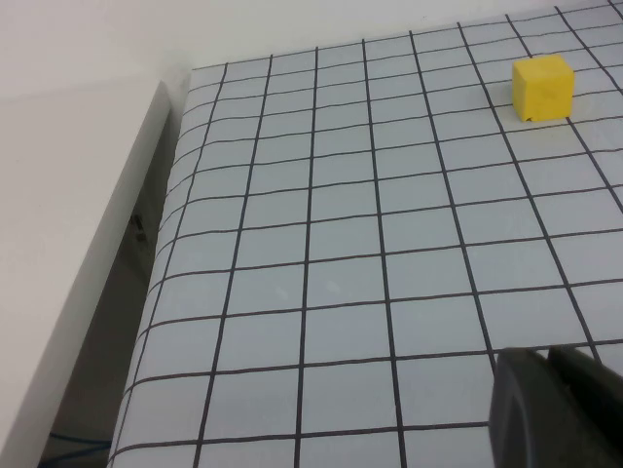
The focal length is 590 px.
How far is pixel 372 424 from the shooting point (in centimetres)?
27.5

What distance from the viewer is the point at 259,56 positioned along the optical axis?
0.619 meters

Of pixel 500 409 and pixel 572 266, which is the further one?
pixel 572 266

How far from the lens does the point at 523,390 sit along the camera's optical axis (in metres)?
0.096

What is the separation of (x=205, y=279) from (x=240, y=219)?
5.9cm

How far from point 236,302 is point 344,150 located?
166 mm

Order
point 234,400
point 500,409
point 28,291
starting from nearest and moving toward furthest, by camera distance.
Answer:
point 500,409 → point 234,400 → point 28,291

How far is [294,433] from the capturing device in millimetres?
278

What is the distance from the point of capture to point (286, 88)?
554 mm

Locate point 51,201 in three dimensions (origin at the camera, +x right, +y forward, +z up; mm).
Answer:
(-210, 477, 30)

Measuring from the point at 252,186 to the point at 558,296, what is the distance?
226 millimetres

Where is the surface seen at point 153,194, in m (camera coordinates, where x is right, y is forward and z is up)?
(-0.173, 0.639, 0.048)

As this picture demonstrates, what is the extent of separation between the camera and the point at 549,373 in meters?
0.101

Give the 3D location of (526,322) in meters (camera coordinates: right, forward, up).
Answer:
(0.109, 0.305, -0.043)

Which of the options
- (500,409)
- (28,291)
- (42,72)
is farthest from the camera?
(42,72)

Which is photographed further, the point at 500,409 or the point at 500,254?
the point at 500,254

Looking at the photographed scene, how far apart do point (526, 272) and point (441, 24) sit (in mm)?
358

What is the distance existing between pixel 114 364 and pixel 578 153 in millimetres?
501

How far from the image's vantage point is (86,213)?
1.504 feet

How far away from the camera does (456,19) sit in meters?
0.600

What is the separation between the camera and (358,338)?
0.315 meters

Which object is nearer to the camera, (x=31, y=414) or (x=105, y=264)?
(x=31, y=414)

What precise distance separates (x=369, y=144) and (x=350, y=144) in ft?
0.048
